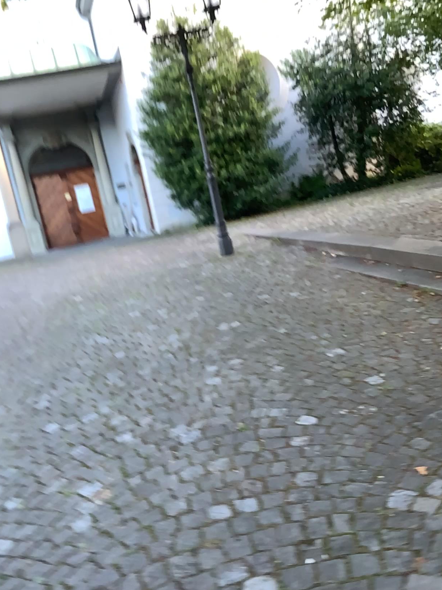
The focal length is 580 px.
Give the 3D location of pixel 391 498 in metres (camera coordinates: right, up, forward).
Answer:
(0.60, -0.71, 2.06)

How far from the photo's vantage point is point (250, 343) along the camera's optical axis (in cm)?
397

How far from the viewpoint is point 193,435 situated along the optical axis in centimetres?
281

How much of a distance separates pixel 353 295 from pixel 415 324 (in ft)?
3.17

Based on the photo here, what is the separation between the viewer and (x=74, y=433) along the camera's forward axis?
307 cm

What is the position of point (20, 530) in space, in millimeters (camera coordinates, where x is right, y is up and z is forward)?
(-795, -933, 2298)

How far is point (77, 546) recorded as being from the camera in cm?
213

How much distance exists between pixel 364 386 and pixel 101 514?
57.4 inches

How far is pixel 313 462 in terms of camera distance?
2382 millimetres

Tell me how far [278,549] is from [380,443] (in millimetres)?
733

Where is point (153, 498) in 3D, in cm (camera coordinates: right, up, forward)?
(-27, -82, 234)

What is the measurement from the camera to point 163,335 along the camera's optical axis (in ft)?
14.7

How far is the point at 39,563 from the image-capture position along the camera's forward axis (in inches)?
82.1

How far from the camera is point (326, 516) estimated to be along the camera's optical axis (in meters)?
2.03

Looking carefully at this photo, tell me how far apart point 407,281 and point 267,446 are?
2.61m

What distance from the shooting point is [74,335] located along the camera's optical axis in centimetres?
496

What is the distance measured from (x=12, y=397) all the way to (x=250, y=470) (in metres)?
2.02
